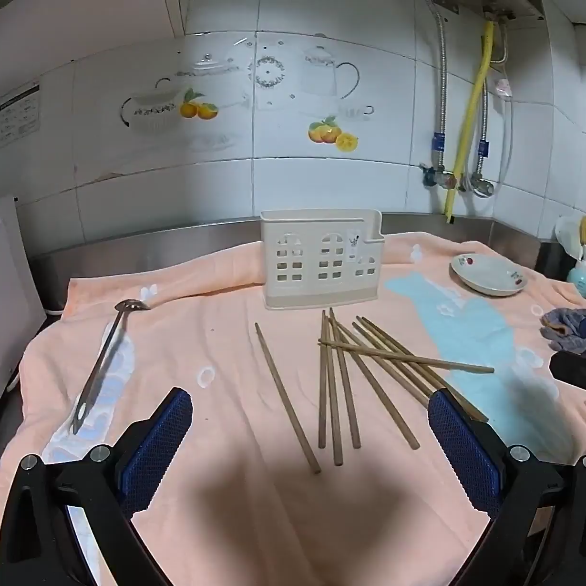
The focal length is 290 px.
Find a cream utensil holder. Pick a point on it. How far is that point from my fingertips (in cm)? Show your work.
Where the fingertips would meet: pixel (308, 385), depth: about 13.1 cm
Cream utensil holder: pixel (321, 259), depth: about 43.7 cm
Ahead = object depth - fingertip depth = 43.7 - 13.1 = 30.6 cm
Right of the fingertips: about 1.9 cm
Down from the fingertips: about -10.8 cm
Straight-line distance = sqrt(ahead^2 + right^2 + down^2) = sqrt(30.6^2 + 1.9^2 + (-10.8)^2) = 32.5 cm
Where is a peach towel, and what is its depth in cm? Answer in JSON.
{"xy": [212, 343], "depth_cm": 38.6}
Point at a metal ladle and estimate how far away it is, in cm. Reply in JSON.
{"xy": [90, 390], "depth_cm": 28.6}
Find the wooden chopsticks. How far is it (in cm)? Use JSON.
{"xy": [345, 376], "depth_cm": 34.4}
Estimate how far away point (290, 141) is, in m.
0.463
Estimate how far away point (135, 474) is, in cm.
6.1
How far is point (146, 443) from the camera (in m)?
0.071
